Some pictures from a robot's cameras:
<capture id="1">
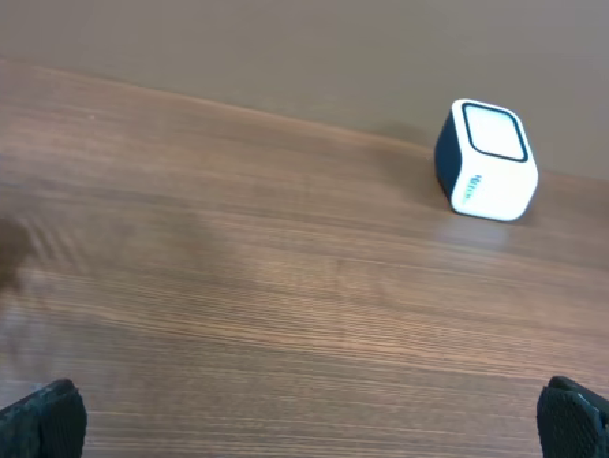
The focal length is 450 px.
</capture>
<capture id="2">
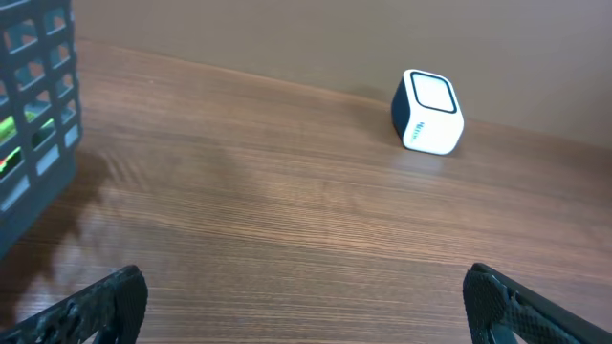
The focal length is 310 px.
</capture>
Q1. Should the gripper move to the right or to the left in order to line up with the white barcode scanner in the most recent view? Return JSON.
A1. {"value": "right"}

